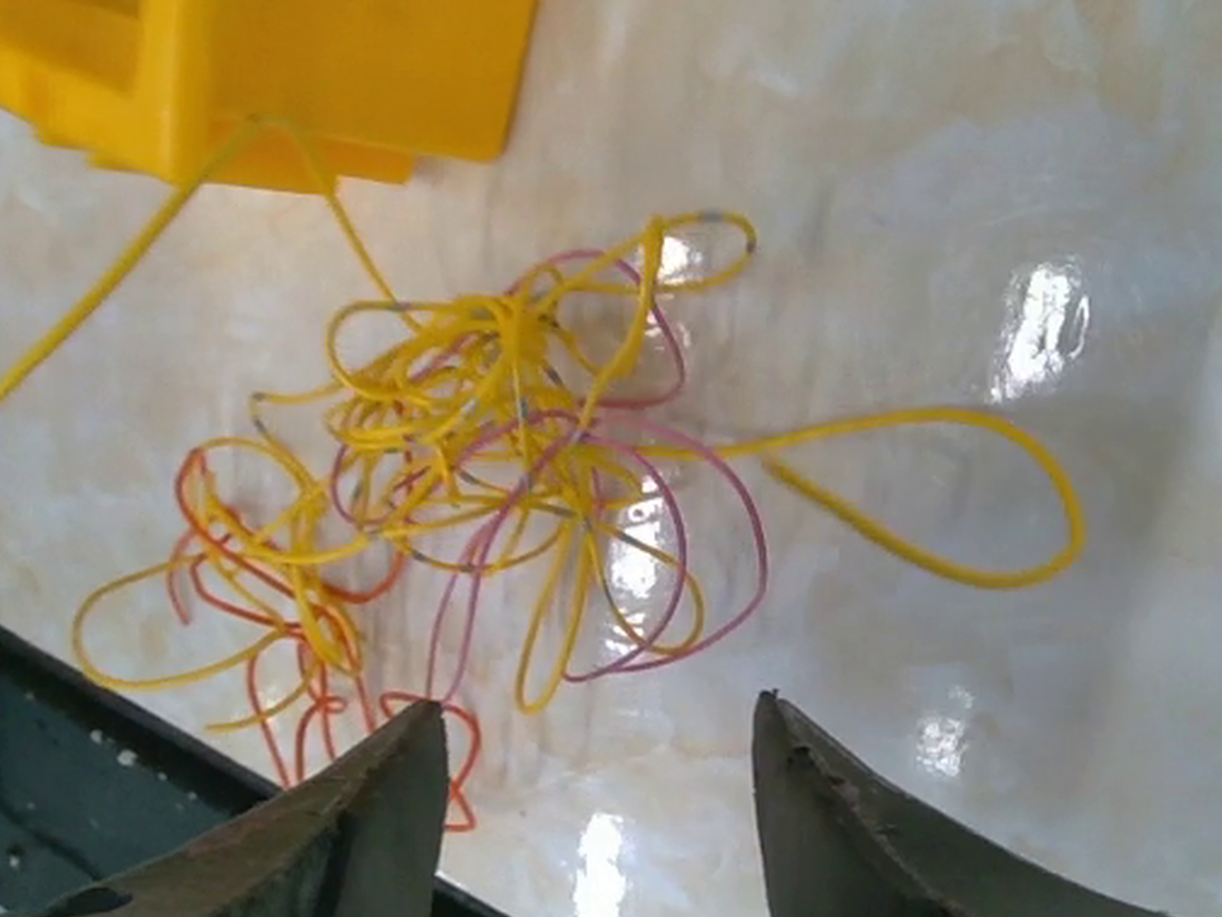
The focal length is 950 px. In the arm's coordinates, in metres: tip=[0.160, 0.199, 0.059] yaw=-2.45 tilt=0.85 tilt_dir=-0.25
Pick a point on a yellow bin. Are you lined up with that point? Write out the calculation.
Yellow bin: at (263, 73)
Where the gripper would land, going straight down: (739, 650)
Error right in the picture ≈ -0.045 m
Error up in the picture ≈ 0.094 m
Picture right, in the arm's axes = (cos(yaw), sin(yaw)) = (cos(-2.45), sin(-2.45)) = (-0.770, -0.638)
Picture up, in the arm's axes = (-sin(yaw), cos(yaw)) = (0.638, -0.770)
Move = error right × picture right + error up × picture up = -0.045 × (-0.770, -0.638) + 0.094 × (0.638, -0.770) = (0.095, -0.044) m
Goal = tip + move = (0.160, 0.199) + (0.095, -0.044) = (0.255, 0.155) m
Length of the move = √(0.095² + (-0.044)²) = 0.105 m
Lined up (within 0.02 m)? 0.105 ≥ 0.02, so no
